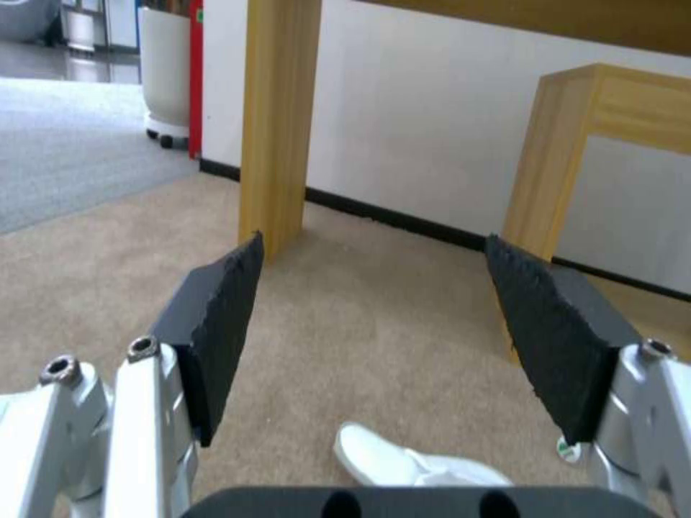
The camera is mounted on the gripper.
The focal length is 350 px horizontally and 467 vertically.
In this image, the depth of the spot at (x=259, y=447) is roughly 52.9 cm.
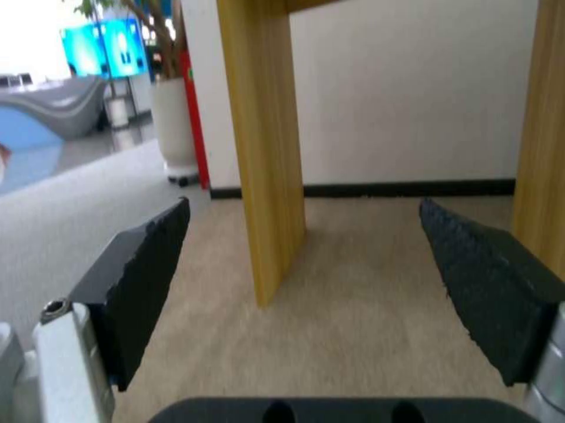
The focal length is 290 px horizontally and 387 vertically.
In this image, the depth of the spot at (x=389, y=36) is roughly 110.3 cm.
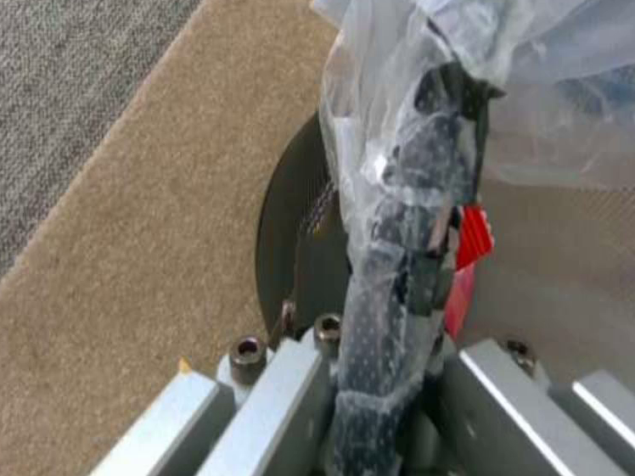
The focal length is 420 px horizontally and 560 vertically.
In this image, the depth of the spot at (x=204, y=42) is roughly 38.7 cm.
